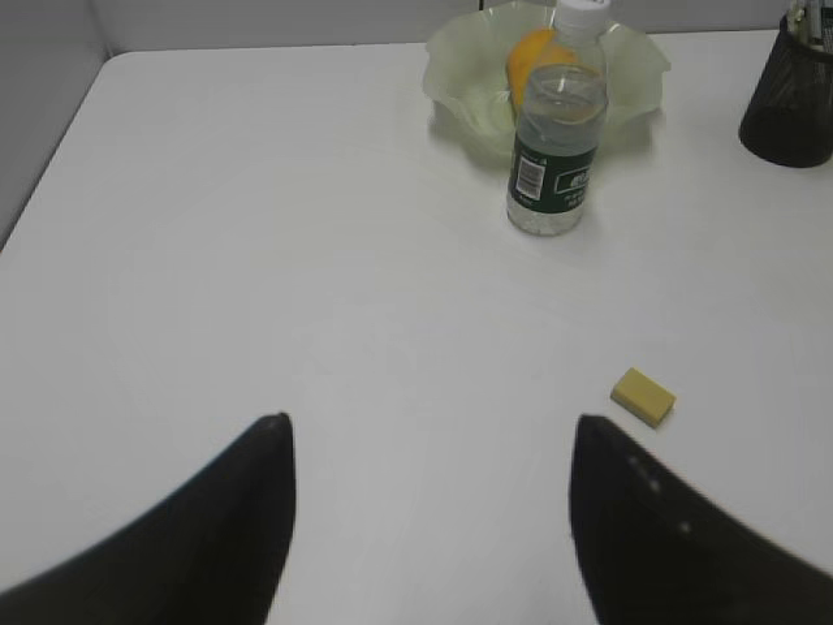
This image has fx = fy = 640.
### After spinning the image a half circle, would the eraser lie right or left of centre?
Left.

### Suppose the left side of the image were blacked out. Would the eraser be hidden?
No.

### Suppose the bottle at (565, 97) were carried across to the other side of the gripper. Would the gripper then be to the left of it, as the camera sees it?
No.

